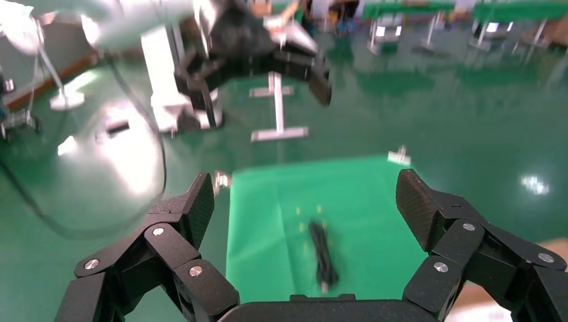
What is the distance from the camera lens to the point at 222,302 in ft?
0.24

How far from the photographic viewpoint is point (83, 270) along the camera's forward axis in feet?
0.28

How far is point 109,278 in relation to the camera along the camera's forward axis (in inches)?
3.32

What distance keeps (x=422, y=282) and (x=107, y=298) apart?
0.09 metres

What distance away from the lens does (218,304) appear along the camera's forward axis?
0.237 feet

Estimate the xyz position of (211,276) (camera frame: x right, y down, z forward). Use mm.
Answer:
(-21, 31, 81)

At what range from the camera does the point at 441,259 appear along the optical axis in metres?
0.08

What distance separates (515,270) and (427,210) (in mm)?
35

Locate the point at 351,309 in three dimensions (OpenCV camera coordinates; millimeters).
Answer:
(15, 34, 68)

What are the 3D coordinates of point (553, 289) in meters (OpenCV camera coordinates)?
(0.071, 0.033, 0.077)

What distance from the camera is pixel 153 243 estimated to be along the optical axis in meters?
0.09

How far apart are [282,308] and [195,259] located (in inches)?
1.25

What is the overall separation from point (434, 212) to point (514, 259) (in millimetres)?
29

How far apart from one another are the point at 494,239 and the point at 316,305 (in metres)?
0.07

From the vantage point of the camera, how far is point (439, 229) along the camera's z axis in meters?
0.11

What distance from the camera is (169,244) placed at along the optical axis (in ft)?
0.30

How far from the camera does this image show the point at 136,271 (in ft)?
0.30
